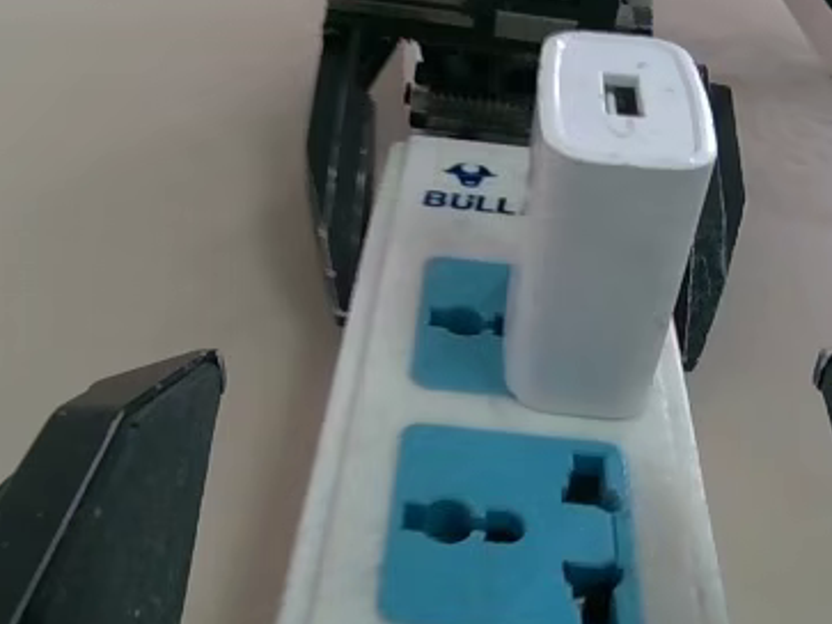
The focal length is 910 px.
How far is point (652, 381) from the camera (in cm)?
14.2
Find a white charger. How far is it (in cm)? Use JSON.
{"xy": [613, 230], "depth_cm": 12.5}
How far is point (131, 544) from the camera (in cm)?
7.5
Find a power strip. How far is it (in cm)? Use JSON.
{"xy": [491, 521], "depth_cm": 12.9}
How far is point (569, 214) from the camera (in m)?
0.125
